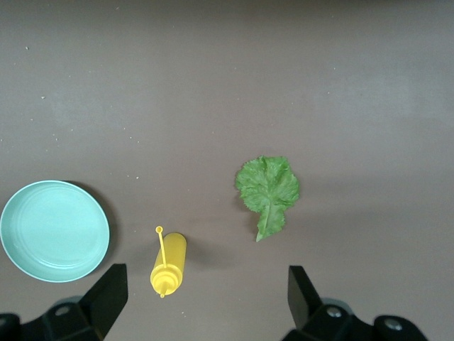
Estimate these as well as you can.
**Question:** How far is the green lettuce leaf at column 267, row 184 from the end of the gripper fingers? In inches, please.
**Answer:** ~14.9 in

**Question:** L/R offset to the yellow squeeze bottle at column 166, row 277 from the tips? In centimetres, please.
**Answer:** left by 7.7 cm

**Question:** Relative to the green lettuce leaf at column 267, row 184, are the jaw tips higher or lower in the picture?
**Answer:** lower

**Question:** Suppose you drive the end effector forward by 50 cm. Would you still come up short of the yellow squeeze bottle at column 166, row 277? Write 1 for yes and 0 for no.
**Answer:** 0

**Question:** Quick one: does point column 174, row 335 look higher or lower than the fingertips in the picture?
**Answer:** lower

